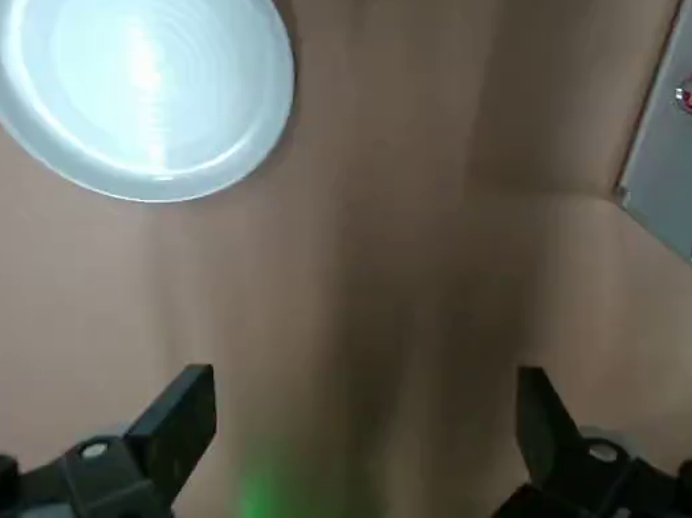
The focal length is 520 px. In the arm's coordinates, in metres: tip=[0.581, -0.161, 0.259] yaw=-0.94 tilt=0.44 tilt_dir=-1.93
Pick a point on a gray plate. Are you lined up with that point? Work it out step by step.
Gray plate: pixel (131, 51)
Where the gripper would land: (302, 116)
Gap right in the image ≈ -0.105 m
Gap up in the image ≈ 0.055 m
Image right, in the arm's axes = (cos(yaw), sin(yaw)) = (cos(-0.94), sin(-0.94)) = (0.590, -0.808)
Image up, in the arm's axes = (-sin(yaw), cos(yaw)) = (0.808, 0.590)
Move = gap right * image right + gap up * image up = -0.105 * (0.590, -0.808) + 0.055 * (0.808, 0.590) = (-0.018, 0.117) m
Target = tip + move = (0.581, -0.161) + (-0.018, 0.117) = (0.563, -0.044) m
Distance to move = sqrt((-0.018)^2 + 0.117^2) = 0.118 m
Lined up (within 0.02 m)? 0.118 >= 0.02, so no
